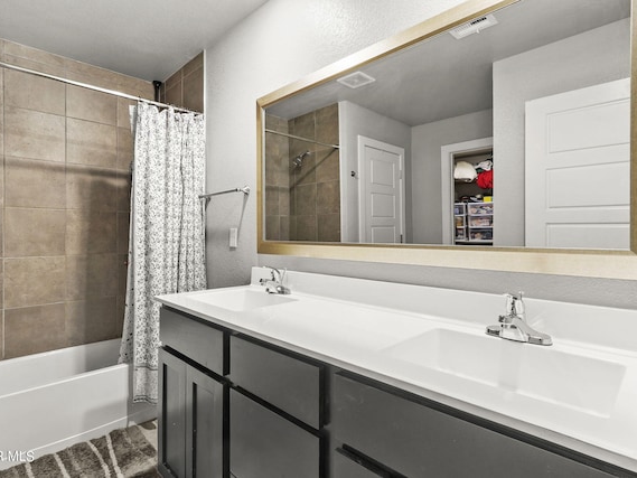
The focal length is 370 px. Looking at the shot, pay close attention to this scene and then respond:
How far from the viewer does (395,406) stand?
0.72m

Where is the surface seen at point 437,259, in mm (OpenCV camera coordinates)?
(405, 69, 1254)

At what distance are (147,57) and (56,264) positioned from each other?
1.55m

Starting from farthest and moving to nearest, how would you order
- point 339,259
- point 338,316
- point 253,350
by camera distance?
1. point 339,259
2. point 338,316
3. point 253,350

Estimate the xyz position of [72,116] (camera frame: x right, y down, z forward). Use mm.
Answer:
(-1712, -848, 2524)

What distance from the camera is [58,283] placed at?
247cm

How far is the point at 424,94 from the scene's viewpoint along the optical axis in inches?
51.2

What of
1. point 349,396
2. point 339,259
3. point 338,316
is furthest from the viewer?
point 339,259

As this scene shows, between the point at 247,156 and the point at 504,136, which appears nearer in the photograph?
the point at 504,136

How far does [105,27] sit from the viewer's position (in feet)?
7.07

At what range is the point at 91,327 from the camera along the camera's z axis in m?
2.62

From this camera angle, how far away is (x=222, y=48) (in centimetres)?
228

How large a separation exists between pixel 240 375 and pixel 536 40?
1.31m

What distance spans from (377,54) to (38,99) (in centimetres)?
230

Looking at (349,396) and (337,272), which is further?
(337,272)

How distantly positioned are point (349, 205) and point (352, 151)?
8.7 inches

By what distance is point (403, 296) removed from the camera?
4.29 feet

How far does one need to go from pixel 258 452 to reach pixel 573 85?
1325 mm

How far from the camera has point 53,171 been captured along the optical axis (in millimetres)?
2453

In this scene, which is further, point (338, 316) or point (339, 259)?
point (339, 259)

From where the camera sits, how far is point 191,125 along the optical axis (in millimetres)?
2319

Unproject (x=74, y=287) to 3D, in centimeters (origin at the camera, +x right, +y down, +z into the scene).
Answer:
(-171, 34, 254)

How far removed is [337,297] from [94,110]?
2.32m
